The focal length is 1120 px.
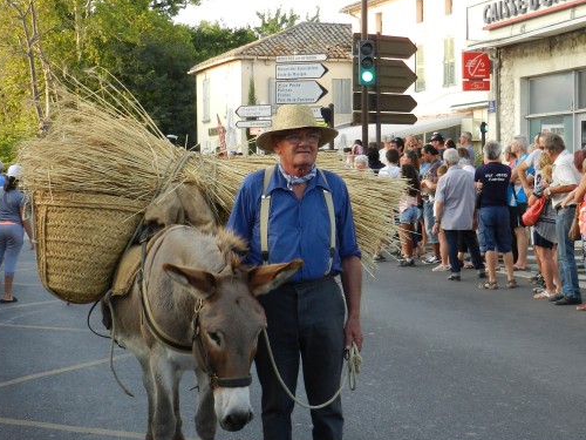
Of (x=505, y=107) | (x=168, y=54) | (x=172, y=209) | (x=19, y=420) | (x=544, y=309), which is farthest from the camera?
(x=168, y=54)

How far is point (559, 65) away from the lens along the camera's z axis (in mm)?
28034

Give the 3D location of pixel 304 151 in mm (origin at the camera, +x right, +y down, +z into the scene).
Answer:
(52, -319, 5260)

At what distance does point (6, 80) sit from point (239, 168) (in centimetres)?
5370

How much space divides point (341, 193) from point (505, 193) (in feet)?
32.9

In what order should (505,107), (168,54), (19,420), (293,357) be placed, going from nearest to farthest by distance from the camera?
(293,357)
(19,420)
(505,107)
(168,54)

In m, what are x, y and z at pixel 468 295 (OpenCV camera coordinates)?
(2.26, 0.97, 14.39)

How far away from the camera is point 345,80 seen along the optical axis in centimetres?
6461

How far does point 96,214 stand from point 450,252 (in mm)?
10252

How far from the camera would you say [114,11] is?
58577 millimetres

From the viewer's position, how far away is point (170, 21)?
214 ft

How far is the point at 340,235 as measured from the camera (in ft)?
17.6

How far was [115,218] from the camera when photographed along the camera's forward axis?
662cm

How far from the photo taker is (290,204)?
17.2ft

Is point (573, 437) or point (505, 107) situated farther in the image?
point (505, 107)

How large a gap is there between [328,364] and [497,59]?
26.8 m

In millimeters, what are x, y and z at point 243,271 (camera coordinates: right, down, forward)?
(-219, 227, 4925)

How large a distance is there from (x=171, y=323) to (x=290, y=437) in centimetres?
79

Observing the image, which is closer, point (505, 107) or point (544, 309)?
point (544, 309)

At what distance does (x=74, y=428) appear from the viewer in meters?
7.32

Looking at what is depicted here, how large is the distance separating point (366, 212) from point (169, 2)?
6550 centimetres

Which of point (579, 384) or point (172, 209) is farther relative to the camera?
point (579, 384)

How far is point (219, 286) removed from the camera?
15.9 ft
